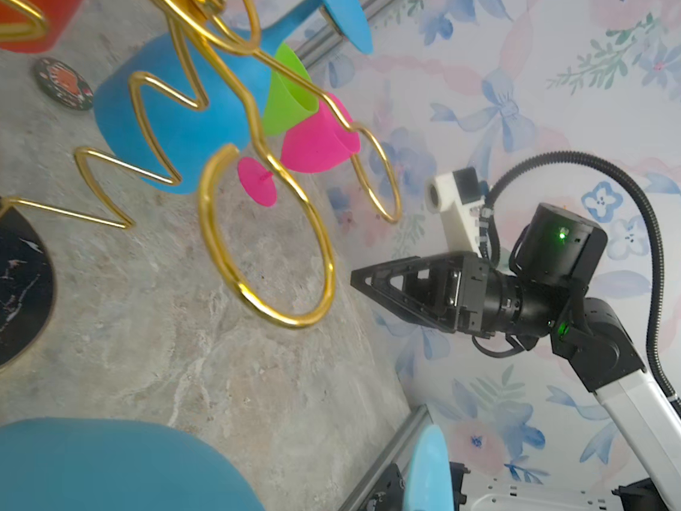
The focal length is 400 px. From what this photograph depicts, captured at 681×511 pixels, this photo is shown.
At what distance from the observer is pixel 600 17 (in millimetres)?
649

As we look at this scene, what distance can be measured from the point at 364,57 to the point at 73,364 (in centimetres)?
72.9

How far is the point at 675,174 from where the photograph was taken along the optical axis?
592mm

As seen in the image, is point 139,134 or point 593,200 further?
point 593,200

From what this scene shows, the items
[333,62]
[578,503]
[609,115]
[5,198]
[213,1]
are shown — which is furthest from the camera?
[333,62]

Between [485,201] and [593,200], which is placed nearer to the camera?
[485,201]

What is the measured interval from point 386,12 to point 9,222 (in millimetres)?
725

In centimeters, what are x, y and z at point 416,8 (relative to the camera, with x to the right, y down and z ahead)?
(15.3, -43.1, 80.5)

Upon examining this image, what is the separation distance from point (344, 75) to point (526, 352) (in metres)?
0.644

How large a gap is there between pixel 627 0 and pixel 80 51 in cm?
76.0

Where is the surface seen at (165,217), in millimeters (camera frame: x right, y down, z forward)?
(-190, -36, 495)

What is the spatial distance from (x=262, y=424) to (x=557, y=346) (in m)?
0.342

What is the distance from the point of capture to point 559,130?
682mm

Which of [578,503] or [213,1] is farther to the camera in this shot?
[578,503]

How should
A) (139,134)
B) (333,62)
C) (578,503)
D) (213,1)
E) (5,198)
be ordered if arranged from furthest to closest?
1. (333,62)
2. (578,503)
3. (5,198)
4. (139,134)
5. (213,1)

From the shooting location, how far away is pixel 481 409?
77.6cm

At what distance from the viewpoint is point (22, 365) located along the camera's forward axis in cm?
33.3

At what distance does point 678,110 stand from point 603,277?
0.266 meters

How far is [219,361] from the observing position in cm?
47.0

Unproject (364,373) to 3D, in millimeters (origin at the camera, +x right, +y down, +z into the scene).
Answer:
(44, 196, 691)

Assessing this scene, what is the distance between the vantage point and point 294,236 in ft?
2.242

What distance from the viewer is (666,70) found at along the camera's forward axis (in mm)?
600

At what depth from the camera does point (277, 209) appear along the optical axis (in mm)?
678
